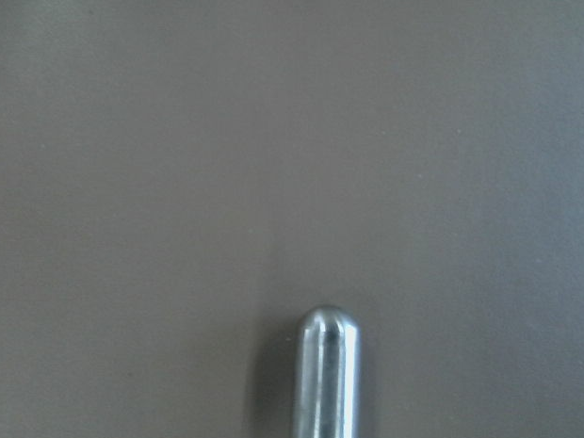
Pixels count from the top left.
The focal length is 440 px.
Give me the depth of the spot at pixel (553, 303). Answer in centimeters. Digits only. 18.4
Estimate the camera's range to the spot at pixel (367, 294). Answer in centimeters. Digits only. 17.9
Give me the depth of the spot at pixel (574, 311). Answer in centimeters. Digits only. 18.4
